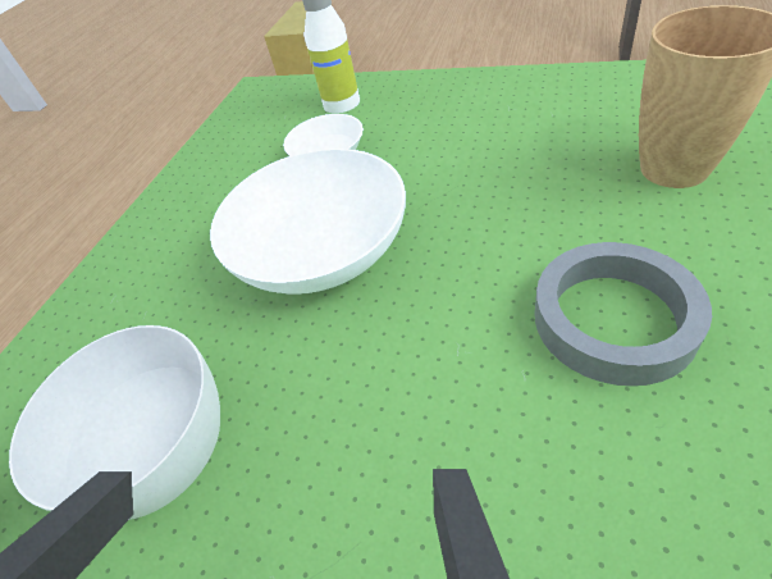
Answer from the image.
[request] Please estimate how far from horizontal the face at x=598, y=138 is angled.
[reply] 0 degrees
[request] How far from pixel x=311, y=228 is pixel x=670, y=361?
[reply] 0.297 meters
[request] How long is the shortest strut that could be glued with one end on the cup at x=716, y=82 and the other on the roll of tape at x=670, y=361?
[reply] 0.093 meters
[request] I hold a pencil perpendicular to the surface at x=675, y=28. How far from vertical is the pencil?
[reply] 89 degrees
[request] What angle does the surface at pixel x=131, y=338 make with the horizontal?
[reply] 87 degrees
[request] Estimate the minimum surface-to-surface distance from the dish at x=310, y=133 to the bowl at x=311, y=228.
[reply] 0.030 meters
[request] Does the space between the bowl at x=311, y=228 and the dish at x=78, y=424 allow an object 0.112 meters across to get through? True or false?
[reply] false
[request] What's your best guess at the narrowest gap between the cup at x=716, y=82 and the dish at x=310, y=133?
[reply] 0.254 meters
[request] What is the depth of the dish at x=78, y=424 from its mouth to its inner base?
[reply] 0.043 meters
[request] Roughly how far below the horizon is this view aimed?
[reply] 49 degrees
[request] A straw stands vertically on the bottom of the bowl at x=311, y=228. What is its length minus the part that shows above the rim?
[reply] 0.042 meters
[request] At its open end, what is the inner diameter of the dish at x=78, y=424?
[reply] 0.121 meters
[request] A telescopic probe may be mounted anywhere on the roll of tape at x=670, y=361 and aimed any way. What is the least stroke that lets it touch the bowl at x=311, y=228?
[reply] 0.110 meters
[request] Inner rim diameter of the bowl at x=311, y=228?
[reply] 0.161 meters
